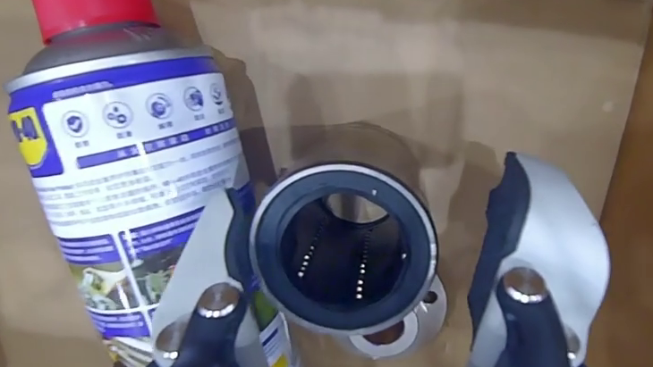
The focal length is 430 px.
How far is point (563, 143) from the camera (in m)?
0.173
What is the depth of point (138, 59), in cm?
11.4
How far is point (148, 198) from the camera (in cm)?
11.9
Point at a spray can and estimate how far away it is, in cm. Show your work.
Location: (122, 126)
Endpoints: (32, 181), (230, 104)
Size in the image = sqrt((230 - 32)^2 + (181 - 104)^2) = 212 px
True size ≈ 5.9 cm
Distance from the camera = focal length * true size / size in the image = 430 * 5.9 / 212 = 12.0 cm
